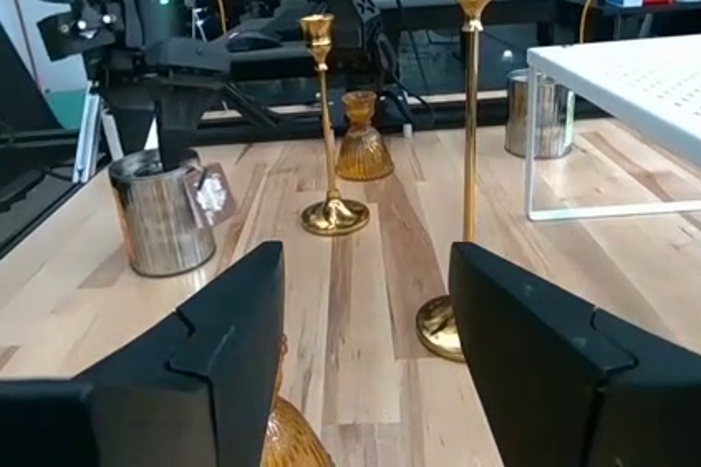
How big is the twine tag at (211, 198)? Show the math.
Actual size ≈ 5.4 cm
Edge pixels: (201, 168), (219, 222)
Size in the image = √((219 - 201)² + (222 - 168)²) = 57 px
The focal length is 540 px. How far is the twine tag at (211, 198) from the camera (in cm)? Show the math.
Distance = focal length · actual size / size in the image = 540 · 5.4 / 57 = 51.2 cm
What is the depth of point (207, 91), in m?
0.432
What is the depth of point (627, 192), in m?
0.535
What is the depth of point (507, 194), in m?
0.555
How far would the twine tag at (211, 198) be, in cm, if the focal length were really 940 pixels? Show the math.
Distance = focal length · actual size / size in the image = 940 · 5.4 / 57 = 89.1 cm
